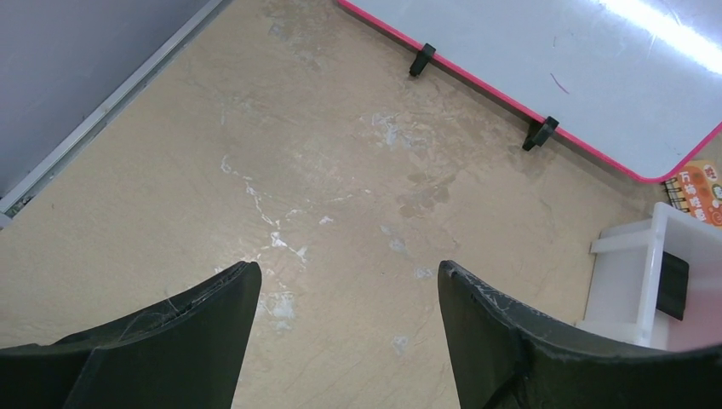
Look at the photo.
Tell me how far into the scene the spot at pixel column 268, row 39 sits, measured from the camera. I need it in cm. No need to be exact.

Estimated at 39 cm.

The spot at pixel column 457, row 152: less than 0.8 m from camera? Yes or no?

yes

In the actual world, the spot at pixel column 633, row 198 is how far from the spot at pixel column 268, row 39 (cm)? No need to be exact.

About 45 cm, straight-line.

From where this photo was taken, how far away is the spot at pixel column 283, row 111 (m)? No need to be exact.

It's about 0.37 m away.

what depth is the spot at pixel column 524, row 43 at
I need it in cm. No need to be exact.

It's roughly 36 cm from the lens.

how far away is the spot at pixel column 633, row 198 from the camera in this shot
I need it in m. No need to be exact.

0.42 m from the camera.

